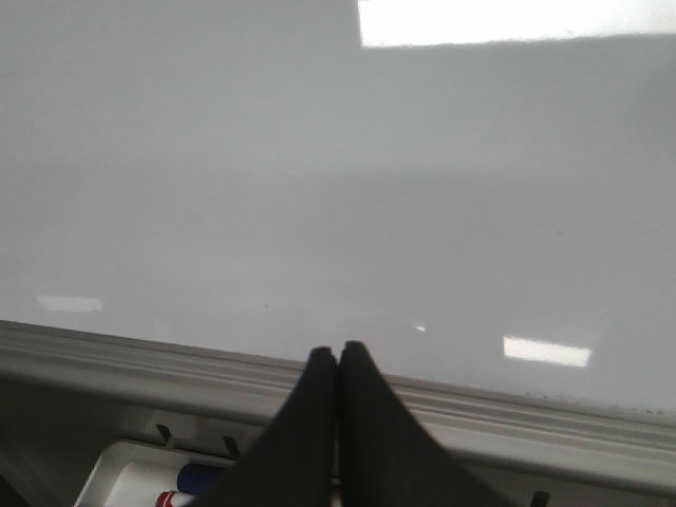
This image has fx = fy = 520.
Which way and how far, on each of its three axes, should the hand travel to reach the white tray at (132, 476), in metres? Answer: left: 0.113, then down: 0.149, then forward: 0.125
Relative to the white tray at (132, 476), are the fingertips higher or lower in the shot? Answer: higher
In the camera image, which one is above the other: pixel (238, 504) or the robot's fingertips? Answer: the robot's fingertips
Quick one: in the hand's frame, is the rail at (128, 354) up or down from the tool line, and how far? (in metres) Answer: down: 0.074
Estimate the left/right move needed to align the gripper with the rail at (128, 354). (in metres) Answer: left: 0.107
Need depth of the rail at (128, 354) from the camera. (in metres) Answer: 0.262
